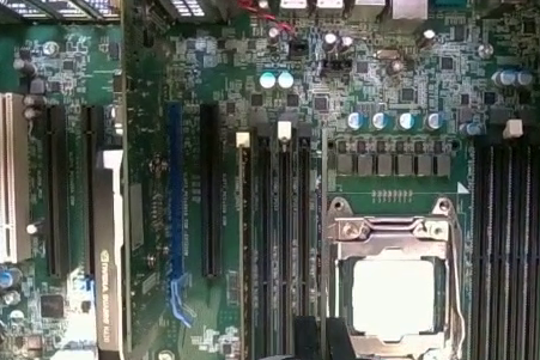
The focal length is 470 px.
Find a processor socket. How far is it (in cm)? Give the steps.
Position in the image: (395, 290)
Endpoints: (333, 285), (461, 281)
Span in pixels = √((461 - 333)² + (285 - 281)²) = 128 px
Physical span ≈ 6.8 cm
Depth = focal length × physical span / span in pixels = 470 × 6.8 / 128 = 25.0 cm
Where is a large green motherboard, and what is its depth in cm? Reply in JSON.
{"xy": [387, 115], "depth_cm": 24.8}
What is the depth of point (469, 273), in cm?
25.4
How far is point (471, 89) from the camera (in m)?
0.249
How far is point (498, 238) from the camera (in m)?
0.248
